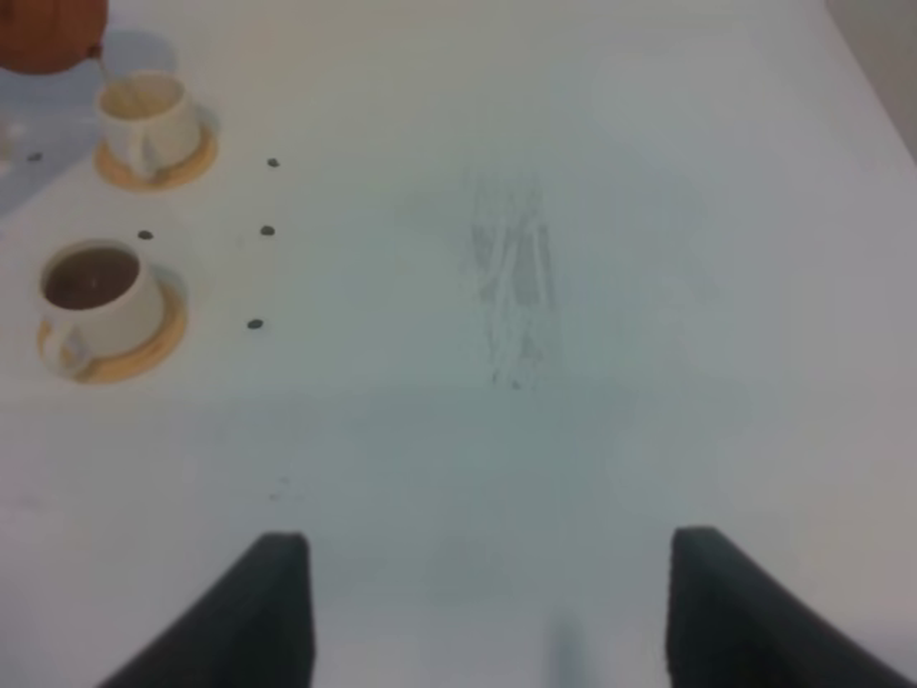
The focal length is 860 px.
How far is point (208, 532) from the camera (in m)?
0.384
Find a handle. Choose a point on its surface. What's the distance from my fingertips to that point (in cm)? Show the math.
Where the fingertips would meet: at (489, 571), depth ≈ 12.0 cm
Handle: at (65, 354), depth ≈ 41.8 cm
Ahead = object depth - fingertip depth = 41.8 - 12.0 = 29.8 cm
Right of the fingertips ≈ -19.2 cm
Down from the fingertips ≈ -2.8 cm
Distance = √(ahead² + right² + down²) = √(29.8² + (-19.2)² + (-2.8)²) = 35.6 cm
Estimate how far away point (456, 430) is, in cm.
41.8
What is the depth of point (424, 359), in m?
0.446
